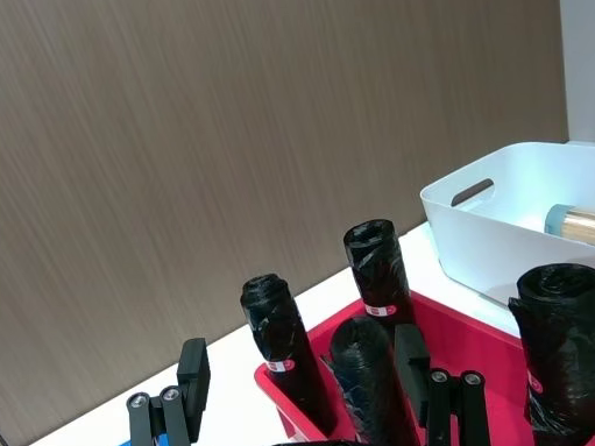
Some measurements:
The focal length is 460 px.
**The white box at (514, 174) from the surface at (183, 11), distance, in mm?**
468

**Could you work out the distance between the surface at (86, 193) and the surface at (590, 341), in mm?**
460

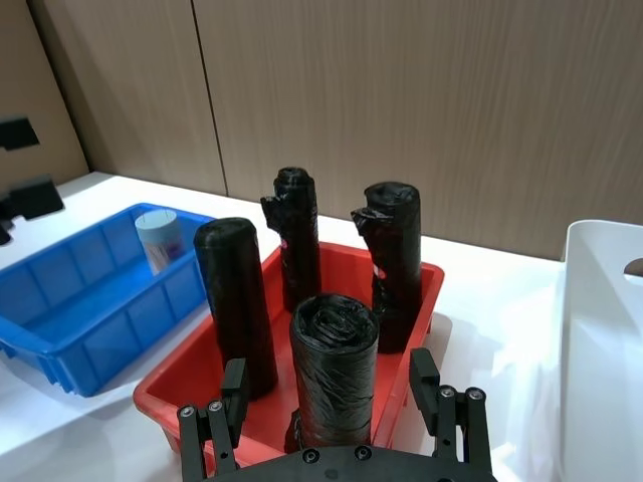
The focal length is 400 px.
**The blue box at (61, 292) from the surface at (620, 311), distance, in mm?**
608

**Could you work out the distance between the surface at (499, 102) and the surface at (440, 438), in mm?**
429

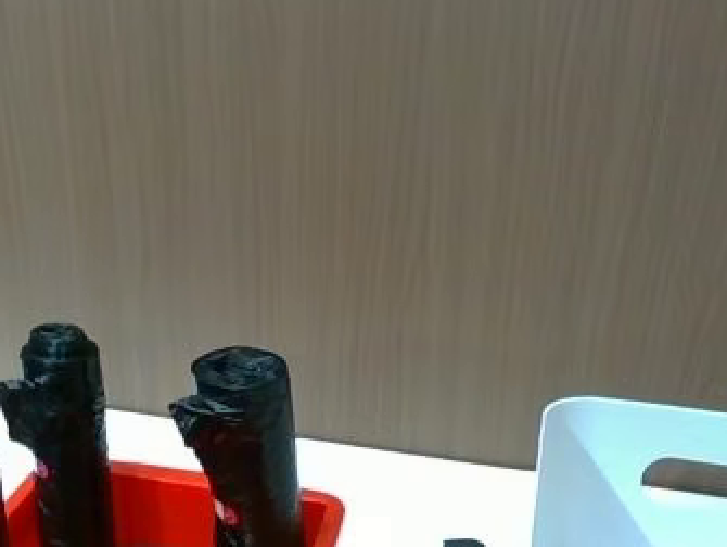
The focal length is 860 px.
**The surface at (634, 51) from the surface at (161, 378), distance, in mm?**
401

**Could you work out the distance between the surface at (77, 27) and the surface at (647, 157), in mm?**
383

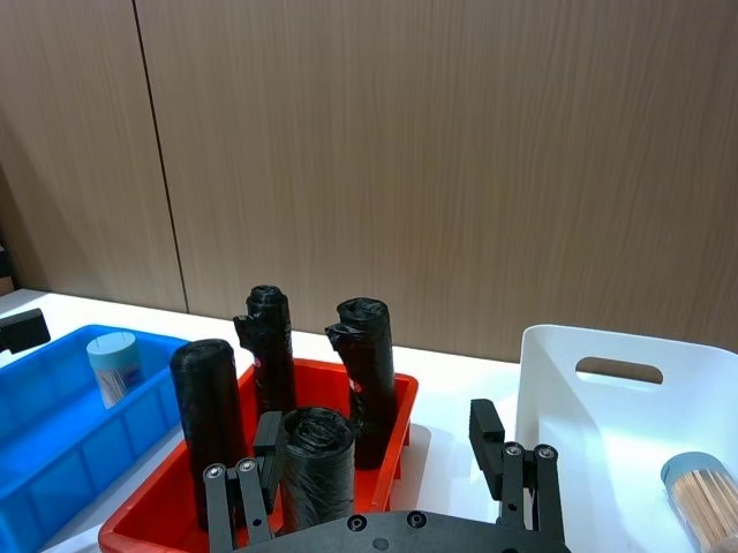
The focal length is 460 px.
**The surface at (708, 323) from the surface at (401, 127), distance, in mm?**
423

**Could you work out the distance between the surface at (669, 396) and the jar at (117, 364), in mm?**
565

